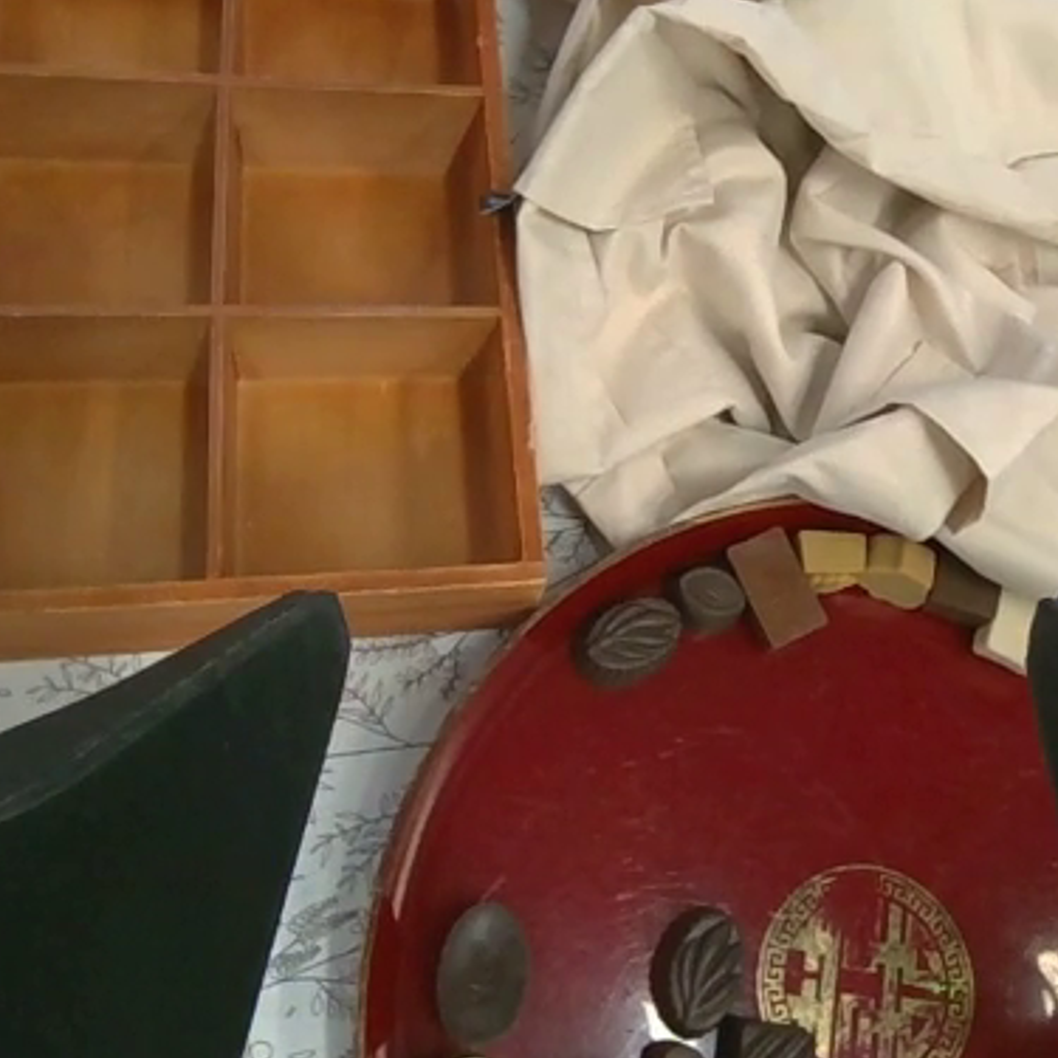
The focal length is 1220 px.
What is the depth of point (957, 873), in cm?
38.8
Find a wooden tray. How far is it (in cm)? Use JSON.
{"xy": [63, 520], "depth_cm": 36.1}
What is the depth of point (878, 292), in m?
0.416
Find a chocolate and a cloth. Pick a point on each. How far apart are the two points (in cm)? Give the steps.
Chocolate: pixel (486, 957), depth ≈ 32.7 cm
Cloth: pixel (887, 153), depth ≈ 41.5 cm
Offset across the image ≈ 26.9 cm
Depth offset = 41.5 - 32.7 = 8.8 cm
Total distance = sqrt(offset across the image^2 + depth offset^2) = sqrt(26.9^2 + 8.8^2) = 28.3 cm
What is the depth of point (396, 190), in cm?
43.3
